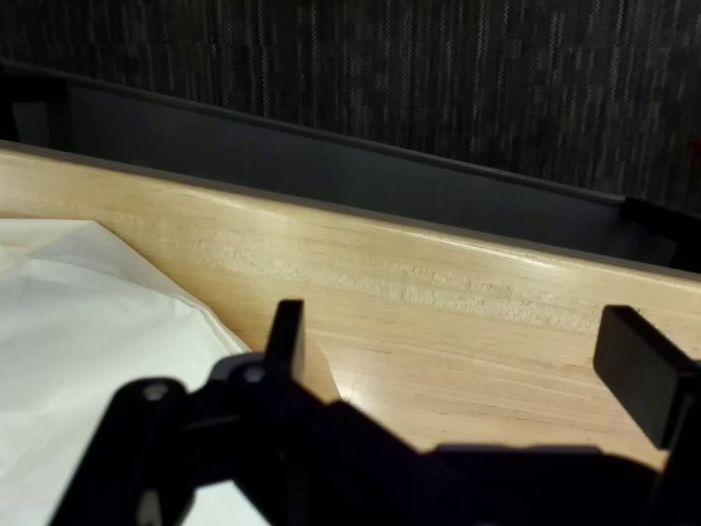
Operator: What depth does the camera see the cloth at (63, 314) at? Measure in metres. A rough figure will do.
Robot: 0.32 m
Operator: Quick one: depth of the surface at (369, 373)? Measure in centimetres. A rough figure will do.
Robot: 40 cm
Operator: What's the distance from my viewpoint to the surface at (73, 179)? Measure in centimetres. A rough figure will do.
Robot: 36 cm
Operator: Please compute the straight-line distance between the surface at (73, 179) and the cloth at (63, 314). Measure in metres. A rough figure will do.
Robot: 0.10 m
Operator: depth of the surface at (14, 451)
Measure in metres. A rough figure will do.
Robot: 0.38 m
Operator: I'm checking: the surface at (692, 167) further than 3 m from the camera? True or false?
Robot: false
